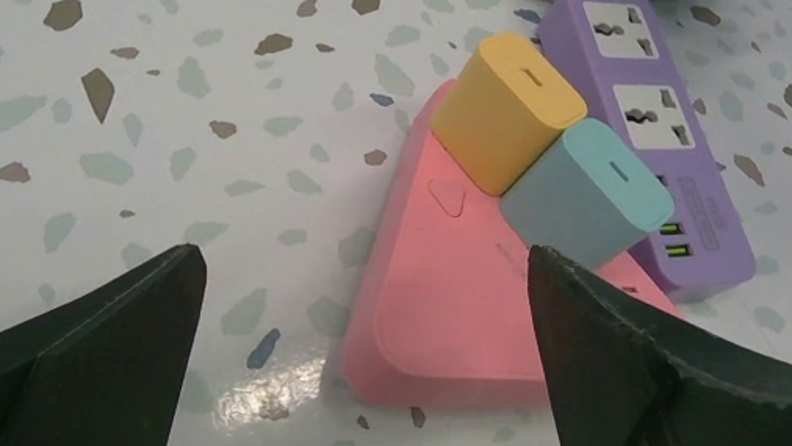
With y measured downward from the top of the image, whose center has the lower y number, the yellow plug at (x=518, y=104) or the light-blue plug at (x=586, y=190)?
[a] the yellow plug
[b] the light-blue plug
[a] the yellow plug

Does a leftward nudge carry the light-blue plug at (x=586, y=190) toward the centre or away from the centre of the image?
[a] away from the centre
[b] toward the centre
[b] toward the centre

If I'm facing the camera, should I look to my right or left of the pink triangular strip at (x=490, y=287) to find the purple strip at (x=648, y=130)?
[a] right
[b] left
[b] left

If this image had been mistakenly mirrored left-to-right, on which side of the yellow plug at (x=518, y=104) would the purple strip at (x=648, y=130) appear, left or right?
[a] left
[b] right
[a] left

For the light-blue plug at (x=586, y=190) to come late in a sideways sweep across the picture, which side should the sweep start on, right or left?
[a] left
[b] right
[a] left

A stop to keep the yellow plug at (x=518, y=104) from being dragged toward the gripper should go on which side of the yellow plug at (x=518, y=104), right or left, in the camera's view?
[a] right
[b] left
[b] left

